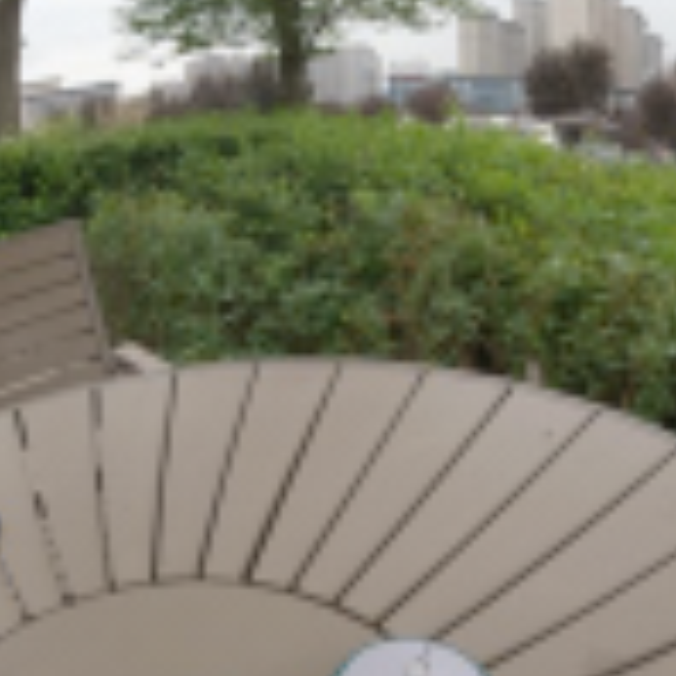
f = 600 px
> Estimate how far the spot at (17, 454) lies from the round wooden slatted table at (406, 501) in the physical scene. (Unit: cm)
27.8 cm
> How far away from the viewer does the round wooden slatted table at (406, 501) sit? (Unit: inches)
Looks like 12.4 in.
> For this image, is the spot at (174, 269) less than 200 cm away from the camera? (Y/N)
N.
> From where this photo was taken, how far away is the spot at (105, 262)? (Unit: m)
2.628 m from the camera.
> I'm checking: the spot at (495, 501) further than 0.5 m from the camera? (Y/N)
N.
